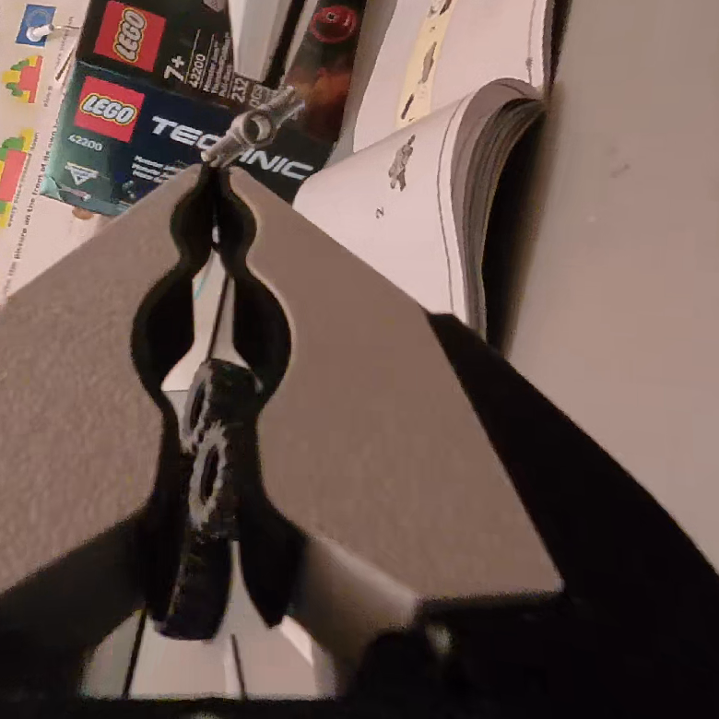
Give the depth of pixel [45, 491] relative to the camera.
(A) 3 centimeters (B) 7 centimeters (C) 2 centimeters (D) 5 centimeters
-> B
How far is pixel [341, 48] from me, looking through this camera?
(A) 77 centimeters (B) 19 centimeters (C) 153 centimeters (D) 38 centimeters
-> D
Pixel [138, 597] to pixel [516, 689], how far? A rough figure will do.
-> 3 centimeters
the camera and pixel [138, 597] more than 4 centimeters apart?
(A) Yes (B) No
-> A
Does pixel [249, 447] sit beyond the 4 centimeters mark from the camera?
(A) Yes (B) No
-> A
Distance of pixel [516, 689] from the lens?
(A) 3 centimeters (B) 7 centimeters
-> B
